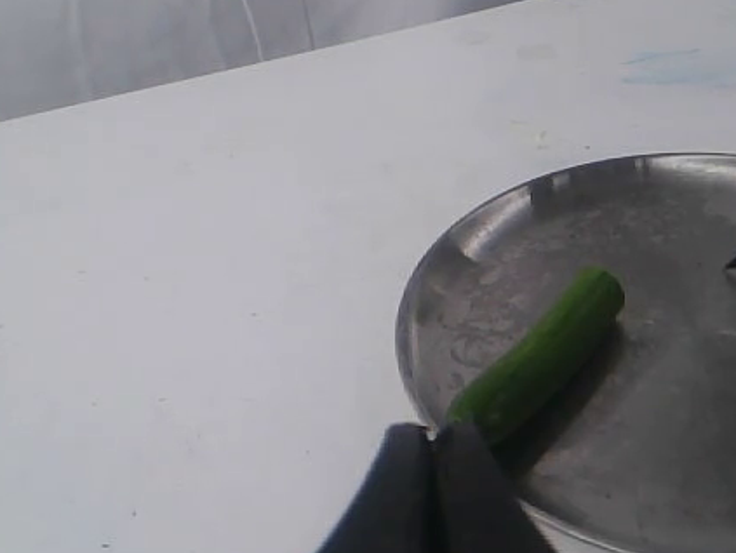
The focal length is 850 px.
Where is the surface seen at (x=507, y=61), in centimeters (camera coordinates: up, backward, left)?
(16.3, -64.1, -10.5)

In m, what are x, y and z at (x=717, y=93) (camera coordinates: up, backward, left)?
(0.120, -0.547, -0.228)

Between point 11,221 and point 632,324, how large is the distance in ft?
1.266

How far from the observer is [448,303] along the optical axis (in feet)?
1.320

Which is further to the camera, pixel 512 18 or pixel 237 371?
pixel 512 18

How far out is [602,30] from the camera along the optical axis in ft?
2.176

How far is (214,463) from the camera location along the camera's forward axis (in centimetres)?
35.0

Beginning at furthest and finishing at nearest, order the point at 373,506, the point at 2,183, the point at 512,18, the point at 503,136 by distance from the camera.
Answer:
1. the point at 512,18
2. the point at 2,183
3. the point at 503,136
4. the point at 373,506

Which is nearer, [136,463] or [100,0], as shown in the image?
[136,463]

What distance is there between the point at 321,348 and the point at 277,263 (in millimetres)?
81

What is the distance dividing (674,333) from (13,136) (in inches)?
20.62

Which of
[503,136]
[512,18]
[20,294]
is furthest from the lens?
[512,18]

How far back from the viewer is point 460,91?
61.3 cm

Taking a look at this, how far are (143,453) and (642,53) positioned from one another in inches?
17.87

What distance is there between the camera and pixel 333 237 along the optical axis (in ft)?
1.558

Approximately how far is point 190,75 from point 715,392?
59.4 centimetres

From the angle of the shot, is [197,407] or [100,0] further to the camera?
[100,0]

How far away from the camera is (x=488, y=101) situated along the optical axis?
589 millimetres

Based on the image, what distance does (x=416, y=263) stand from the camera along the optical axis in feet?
1.441

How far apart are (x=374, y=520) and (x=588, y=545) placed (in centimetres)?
22.5

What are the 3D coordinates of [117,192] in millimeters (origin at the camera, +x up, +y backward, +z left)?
(54, -563, 161)

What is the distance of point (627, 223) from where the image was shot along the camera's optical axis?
17.18 inches

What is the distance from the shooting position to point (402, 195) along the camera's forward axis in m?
0.501
